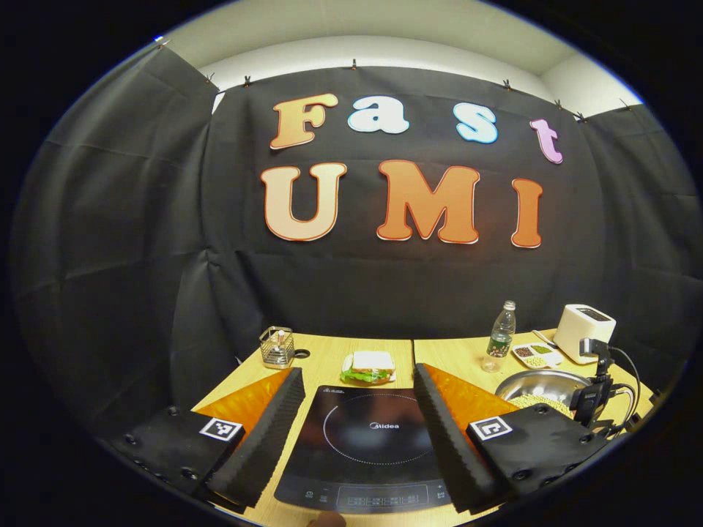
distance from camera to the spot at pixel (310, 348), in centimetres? Around 69.2 centimetres.
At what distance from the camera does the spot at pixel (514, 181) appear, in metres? Close to 0.700 metres.
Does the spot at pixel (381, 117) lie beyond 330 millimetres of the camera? Yes
